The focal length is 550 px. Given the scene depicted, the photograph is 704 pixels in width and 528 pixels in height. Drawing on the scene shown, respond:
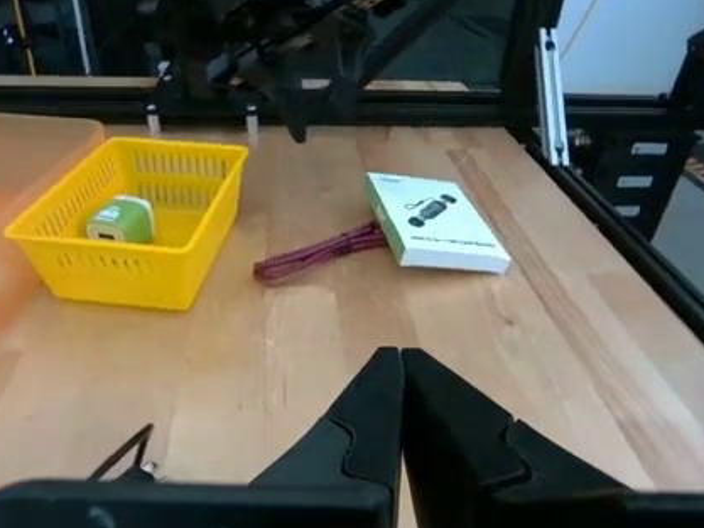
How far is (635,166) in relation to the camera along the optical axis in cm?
69.2

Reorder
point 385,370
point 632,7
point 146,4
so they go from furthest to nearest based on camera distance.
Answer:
point 632,7
point 146,4
point 385,370

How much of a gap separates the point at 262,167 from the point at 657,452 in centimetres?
39.2

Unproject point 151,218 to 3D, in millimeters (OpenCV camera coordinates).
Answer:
(-145, -33, 391)

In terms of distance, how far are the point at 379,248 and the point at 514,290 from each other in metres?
0.10

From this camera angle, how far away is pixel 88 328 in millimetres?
322

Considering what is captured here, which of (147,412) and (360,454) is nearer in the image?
(360,454)

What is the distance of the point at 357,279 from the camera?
38.3 cm

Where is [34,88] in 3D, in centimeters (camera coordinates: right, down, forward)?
(-37.0, -20.5, 62.7)

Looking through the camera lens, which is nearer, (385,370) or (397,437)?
(397,437)

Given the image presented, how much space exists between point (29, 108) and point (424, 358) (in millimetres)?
646

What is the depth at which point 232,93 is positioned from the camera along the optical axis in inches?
23.54

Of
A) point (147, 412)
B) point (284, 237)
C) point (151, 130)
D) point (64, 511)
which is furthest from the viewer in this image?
point (151, 130)

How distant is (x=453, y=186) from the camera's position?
47.7 cm

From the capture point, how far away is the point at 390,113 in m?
0.64

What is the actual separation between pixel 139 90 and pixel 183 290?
0.41 meters

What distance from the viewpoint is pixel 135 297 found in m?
0.33

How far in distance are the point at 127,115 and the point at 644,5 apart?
8.784 ft

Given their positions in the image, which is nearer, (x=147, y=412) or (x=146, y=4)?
(x=147, y=412)

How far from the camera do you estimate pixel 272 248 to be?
409mm

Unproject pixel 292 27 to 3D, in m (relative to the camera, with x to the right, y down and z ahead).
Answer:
(-0.046, -0.183, 0.426)

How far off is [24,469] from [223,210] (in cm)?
19.7

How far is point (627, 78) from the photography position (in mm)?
2707
